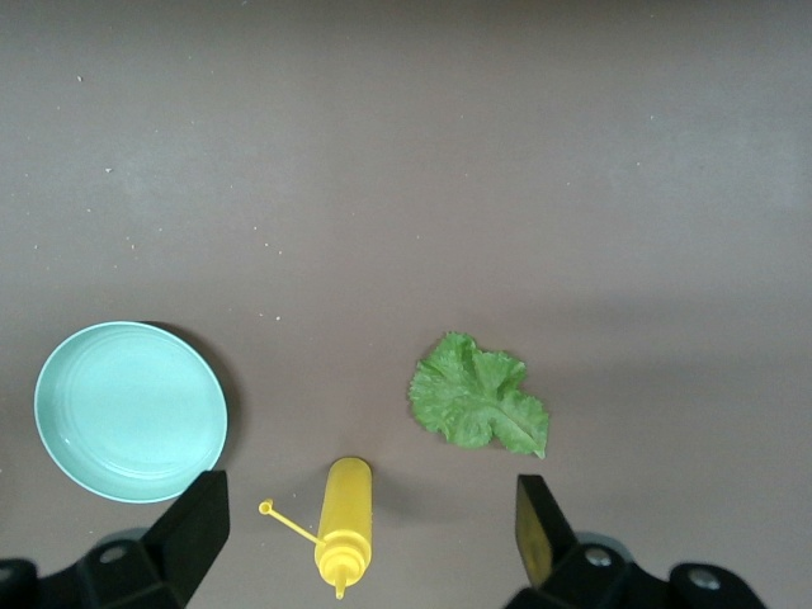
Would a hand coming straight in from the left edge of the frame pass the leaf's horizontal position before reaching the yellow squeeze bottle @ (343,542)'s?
no

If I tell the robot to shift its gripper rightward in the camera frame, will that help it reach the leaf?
yes

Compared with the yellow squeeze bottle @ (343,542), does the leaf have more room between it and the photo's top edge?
no

